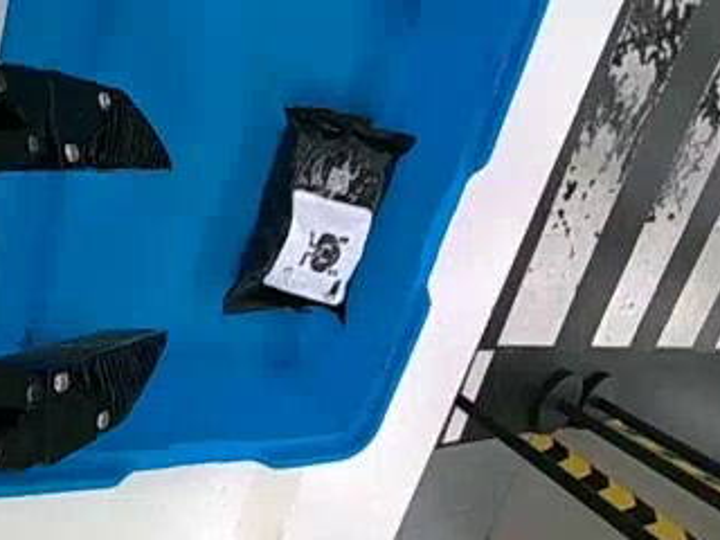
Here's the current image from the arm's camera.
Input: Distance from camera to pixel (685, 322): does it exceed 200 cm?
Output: yes
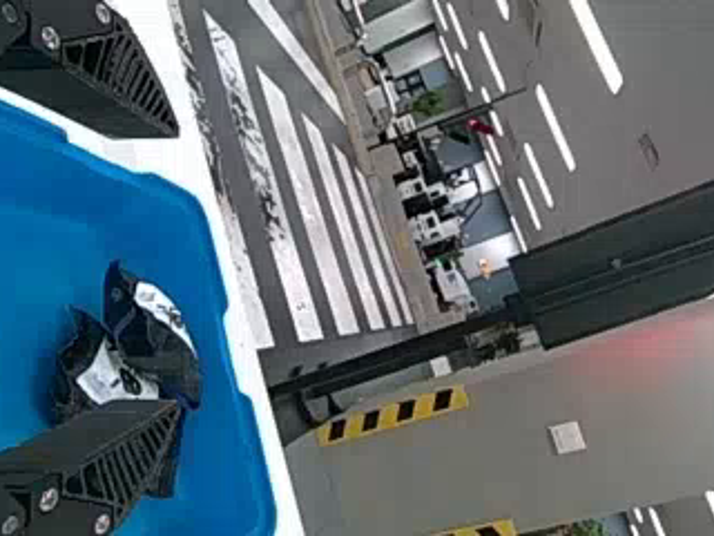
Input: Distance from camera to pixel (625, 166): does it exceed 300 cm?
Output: yes
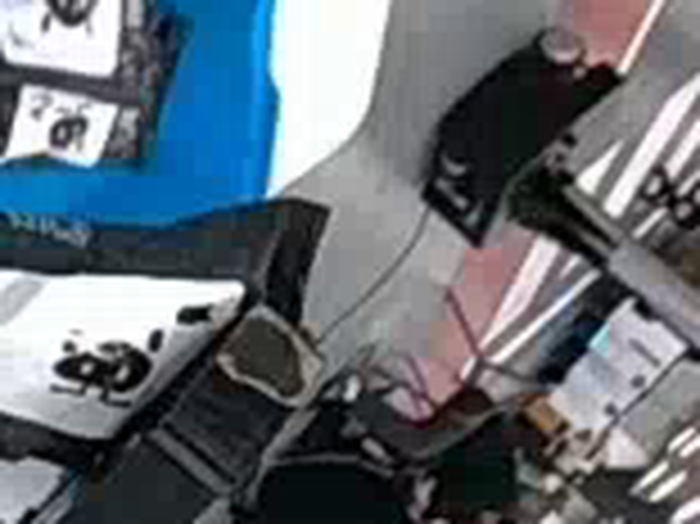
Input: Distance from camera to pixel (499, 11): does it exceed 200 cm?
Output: yes
